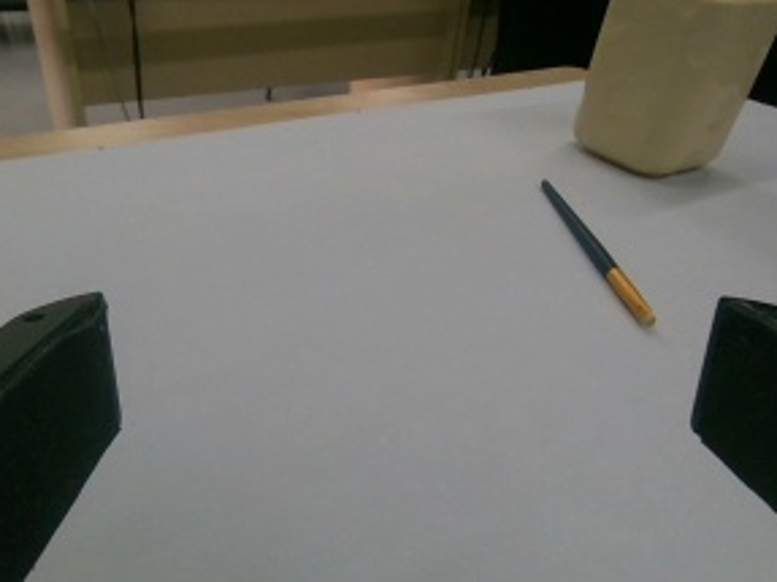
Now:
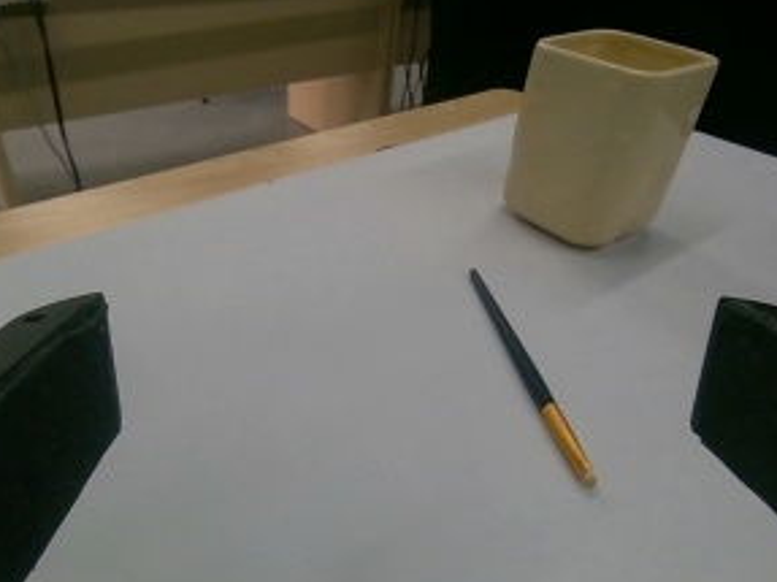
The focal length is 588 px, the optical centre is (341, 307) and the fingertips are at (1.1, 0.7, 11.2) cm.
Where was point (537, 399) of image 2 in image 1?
[602, 267]
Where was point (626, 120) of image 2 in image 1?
[698, 46]
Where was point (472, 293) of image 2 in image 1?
[542, 196]
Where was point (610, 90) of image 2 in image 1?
[685, 18]
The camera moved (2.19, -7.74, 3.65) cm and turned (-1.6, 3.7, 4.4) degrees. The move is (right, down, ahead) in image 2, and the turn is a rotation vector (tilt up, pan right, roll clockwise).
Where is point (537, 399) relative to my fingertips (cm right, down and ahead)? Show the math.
Match in image 1: (602, 267)
Lens distortion: small
Without the rotation = (602, 267) rotated by (1.6, -3.7, -4.4) degrees = (554, 234)
Disparity in y = 234 - 399 = -165 px
Pixels from centre = 234 - 307 = -73 px
Depth = (focal length · move down - pixels from centre · move ahead) / disparity = (588 · (-7.74) - (-73) · 3.65) / (-165) = (-4551.12 - (-266.45)) / (-165) = -4284.67 / (-165) = 26.0 cm
Right of the camera = (x - centre x) · depth / focal length = (537 - 341) · 26.0 / 588 = 8.7 cm
Down from the camera = (y - centre y) · depth / focal length = (399 - 307) · 26.0 / 588 = 4.1 cm
Offset = (right, down, depth) - fingertips = (8.7, 4.1, 26.0) - (1.1, 0.7, 11.2) = (7.6, 3.4, 14.8) cm
Would the fingertips close on that exact spot? no
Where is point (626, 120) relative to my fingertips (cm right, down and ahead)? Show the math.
Match in image 1: (698, 46)
Lens distortion: small
Without the rotation = (698, 46) rotated by (1.6, -3.7, -4.4) degrees = (631, 11)
Disparity in y = 11 - 120 = -109 px
Pixels from centre = 11 - 307 = -296 px
Depth = (focal length · move down - pixels from centre · move ahead) / disparity = (588 · (-7.74) - (-296) · 3.65) / (-109) = (-4551.12 - (-1080.4)) / (-109) = -3470.72 / (-109) = 31.8 cm
Right of the camera ≈ 15.6 cm
Down from the camera ≈ -10.2 cm
Offset = (right, down, depth) - fingertips = (15.6, -10.2, 31.8) - (1.1, 0.7, 11.2) = (14.5, -10.9, 20.6) cm
Would the fingertips close on that exact spot? no
